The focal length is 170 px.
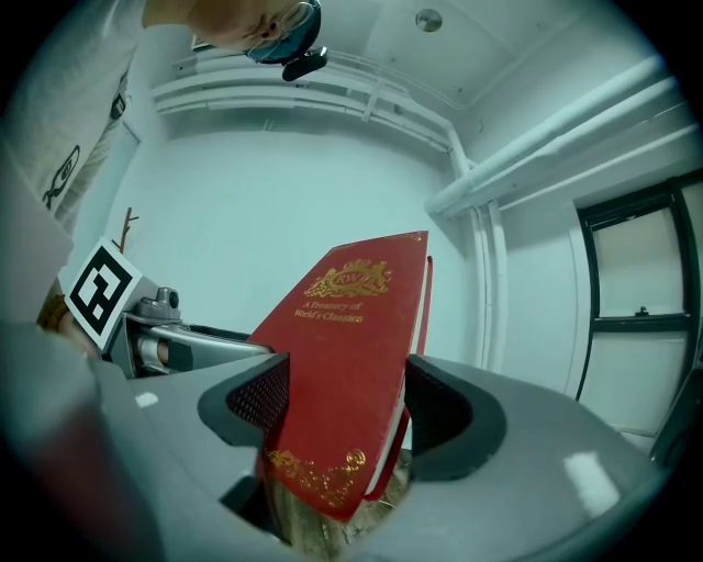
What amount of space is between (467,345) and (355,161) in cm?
216.9

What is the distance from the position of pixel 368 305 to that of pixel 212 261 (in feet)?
4.341

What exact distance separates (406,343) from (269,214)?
1.310 meters

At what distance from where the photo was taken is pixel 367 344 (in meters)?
0.096

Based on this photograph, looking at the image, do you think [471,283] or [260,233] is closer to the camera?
[260,233]

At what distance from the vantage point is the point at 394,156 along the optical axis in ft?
4.892

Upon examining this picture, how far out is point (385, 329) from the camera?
0.098 meters

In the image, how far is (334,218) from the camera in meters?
1.247

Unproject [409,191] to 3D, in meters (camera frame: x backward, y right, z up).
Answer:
(-1.483, 0.579, 0.854)

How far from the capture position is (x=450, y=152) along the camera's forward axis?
1.348 meters

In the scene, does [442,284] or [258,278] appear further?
[442,284]

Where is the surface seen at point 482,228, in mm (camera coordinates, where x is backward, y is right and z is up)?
(-1232, 1192, 441)

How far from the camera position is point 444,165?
64.31 inches

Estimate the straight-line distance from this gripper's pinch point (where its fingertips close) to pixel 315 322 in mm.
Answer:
30

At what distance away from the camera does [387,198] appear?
1.401 m

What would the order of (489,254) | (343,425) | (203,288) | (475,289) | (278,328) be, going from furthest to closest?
(475,289) → (489,254) → (203,288) → (278,328) → (343,425)

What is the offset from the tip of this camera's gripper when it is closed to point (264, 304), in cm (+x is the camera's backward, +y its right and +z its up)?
(-94.5, -58.4, -13.2)

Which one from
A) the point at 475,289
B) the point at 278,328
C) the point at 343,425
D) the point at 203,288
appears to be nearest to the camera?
the point at 343,425

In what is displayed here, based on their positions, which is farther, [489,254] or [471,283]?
[471,283]

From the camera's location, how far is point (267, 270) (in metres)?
1.080

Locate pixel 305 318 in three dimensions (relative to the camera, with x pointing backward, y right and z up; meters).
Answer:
(-0.124, -0.035, -0.032)

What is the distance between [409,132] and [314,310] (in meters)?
1.908

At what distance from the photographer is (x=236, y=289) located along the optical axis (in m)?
1.010

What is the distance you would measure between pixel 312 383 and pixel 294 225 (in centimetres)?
122.8

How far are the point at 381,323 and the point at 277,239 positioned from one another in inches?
46.91

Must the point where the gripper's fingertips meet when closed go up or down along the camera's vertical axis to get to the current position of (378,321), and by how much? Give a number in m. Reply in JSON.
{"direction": "up", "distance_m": 0.025}

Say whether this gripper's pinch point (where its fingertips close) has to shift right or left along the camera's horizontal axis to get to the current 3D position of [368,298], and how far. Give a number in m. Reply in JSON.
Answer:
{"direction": "right", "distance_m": 0.020}
